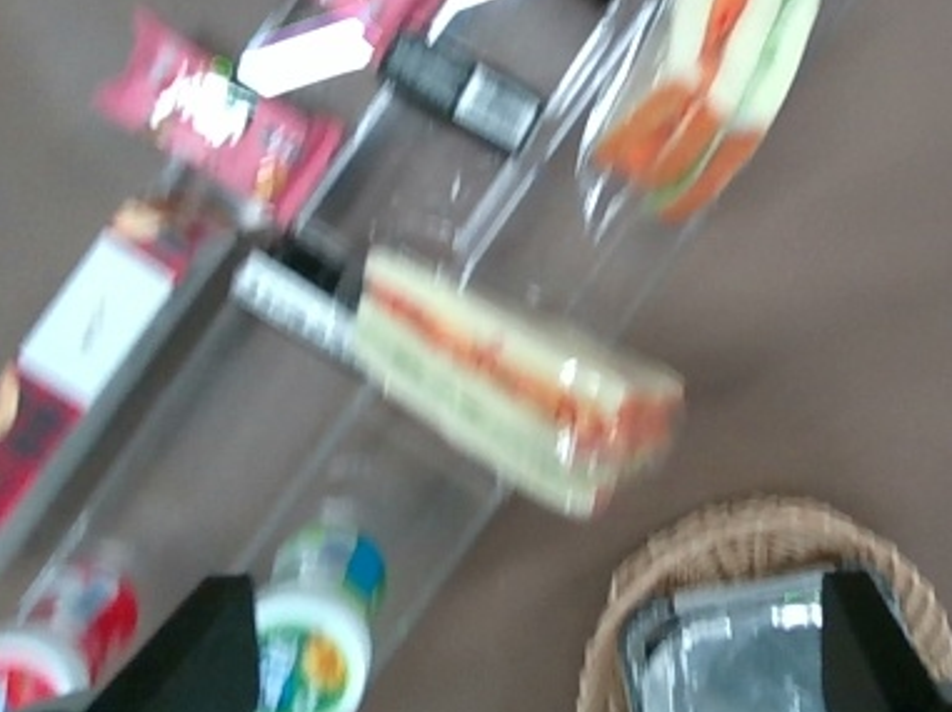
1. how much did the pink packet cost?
i can't tell its price from the photo.
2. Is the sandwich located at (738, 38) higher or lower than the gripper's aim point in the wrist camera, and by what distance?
4 inches up.
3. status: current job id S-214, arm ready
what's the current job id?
the current job id is S-214.
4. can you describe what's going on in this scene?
it's a blurry, tilted view of a brown surface with clear dividers and packaged food spread around them. there are wrapped sandwiches, a pink packet and a couple of containers with white lids. a woven basket with a shiny clear plastic package inside sits in the lower right.
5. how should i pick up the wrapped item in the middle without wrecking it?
grip it gently across its narrow sides, since it looks soft and could squash easily.
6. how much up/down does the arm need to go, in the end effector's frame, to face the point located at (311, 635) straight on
5 inches down.
